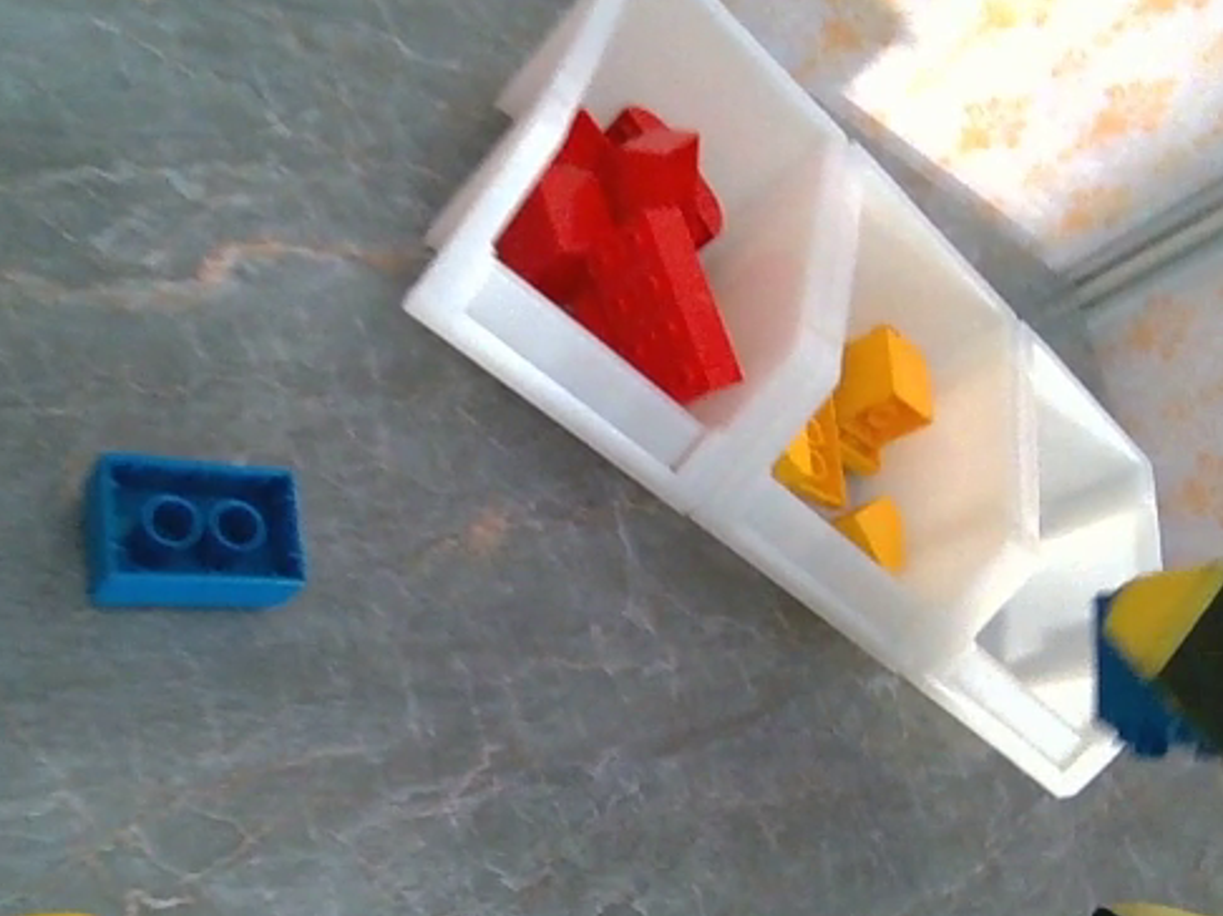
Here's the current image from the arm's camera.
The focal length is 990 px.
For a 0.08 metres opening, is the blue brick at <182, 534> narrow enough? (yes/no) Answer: yes
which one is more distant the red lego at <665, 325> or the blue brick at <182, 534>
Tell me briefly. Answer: Looks like the red lego.
